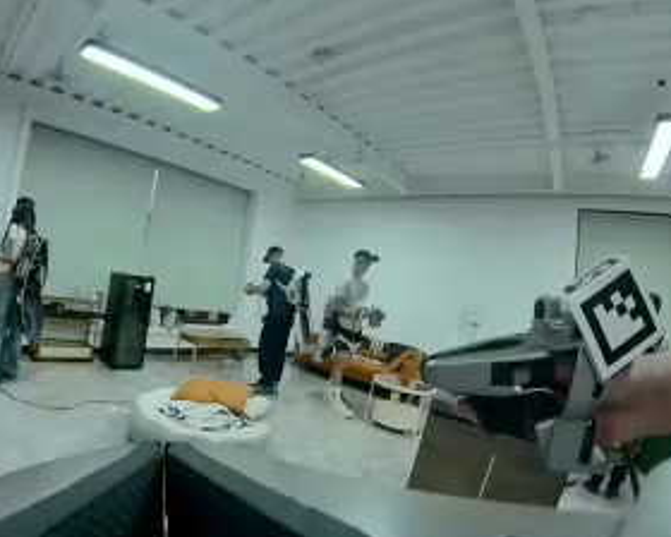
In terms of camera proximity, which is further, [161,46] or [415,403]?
[415,403]

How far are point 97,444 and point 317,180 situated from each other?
16.569 feet

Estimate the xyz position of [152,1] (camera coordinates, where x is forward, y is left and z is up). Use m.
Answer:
(1.840, 1.001, 1.779)

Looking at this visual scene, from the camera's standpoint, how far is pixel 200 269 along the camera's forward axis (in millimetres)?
4824

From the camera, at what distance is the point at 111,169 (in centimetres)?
355.3

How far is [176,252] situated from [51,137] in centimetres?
216.6

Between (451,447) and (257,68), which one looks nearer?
(451,447)

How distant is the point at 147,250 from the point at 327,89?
2.78m

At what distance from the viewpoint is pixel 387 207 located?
5830mm

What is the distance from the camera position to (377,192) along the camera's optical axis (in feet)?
19.03

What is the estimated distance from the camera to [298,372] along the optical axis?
5.11 m

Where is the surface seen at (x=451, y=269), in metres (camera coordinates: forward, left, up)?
(5.327, -1.586, -0.015)

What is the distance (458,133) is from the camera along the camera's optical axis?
383.7cm

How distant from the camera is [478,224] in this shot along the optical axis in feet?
17.35

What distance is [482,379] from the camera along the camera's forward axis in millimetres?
313

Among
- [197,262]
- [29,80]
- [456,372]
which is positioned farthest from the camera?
[197,262]

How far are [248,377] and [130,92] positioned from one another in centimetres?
356.1

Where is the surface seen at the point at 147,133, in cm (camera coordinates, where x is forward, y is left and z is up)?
(383.7, 214.5, 170.9)

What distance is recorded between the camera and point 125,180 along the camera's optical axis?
373.4 centimetres

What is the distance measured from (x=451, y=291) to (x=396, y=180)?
5.340ft

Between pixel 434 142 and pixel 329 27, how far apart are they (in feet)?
7.01

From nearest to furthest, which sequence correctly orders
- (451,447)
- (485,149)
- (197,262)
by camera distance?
(451,447), (485,149), (197,262)
